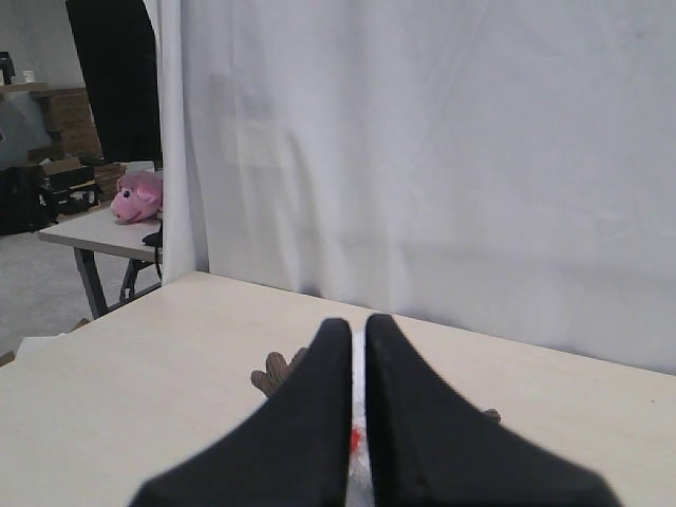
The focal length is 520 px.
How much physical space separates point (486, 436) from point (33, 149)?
4883mm

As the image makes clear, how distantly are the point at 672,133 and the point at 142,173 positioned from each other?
1.187 metres

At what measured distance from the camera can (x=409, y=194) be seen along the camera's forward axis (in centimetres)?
78.6

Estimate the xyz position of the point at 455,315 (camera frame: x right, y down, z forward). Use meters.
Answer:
(0.186, 0.128, 0.816)

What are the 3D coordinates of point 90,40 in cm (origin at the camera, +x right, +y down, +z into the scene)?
(-55.6, -43.5, 118.5)

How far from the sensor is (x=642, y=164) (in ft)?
2.051

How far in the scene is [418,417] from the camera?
7.3cm

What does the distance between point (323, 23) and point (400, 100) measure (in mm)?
159

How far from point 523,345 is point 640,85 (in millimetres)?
377

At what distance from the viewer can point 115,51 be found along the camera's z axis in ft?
3.818

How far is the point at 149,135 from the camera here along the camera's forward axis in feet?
3.996

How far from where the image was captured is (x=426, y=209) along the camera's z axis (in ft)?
2.563

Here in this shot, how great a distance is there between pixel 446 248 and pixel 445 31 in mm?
306

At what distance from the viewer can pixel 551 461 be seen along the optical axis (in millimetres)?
60

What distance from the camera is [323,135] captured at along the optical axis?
818mm

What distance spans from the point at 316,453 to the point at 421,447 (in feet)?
0.043

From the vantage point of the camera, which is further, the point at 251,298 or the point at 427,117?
the point at 251,298

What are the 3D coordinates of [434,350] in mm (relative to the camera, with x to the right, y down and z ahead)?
(143, 170, 761)

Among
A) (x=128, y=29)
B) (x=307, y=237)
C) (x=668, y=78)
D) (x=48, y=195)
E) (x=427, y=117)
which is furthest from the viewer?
(x=48, y=195)

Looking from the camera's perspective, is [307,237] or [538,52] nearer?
[538,52]

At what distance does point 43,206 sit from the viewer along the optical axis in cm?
409.8

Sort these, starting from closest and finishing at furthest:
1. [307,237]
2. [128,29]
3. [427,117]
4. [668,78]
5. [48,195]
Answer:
1. [668,78]
2. [427,117]
3. [307,237]
4. [128,29]
5. [48,195]

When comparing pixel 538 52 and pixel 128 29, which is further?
pixel 128 29
